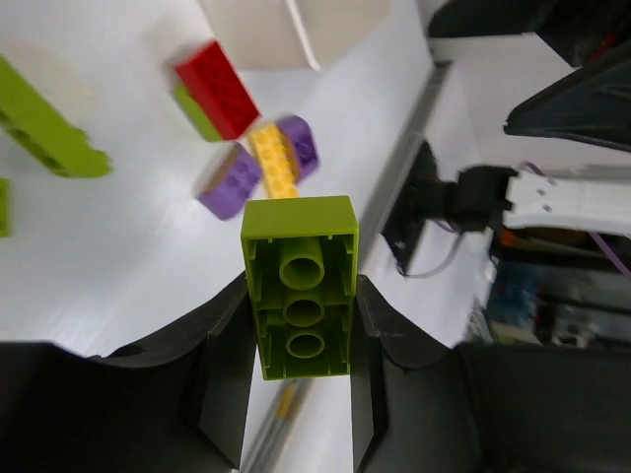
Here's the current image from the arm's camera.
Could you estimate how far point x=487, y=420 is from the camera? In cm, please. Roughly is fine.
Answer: About 3cm
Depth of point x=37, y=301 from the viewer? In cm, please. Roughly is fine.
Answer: About 23cm
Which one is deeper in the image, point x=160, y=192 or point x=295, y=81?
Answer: Point x=295, y=81
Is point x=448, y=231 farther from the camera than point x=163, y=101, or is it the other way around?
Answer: Point x=448, y=231
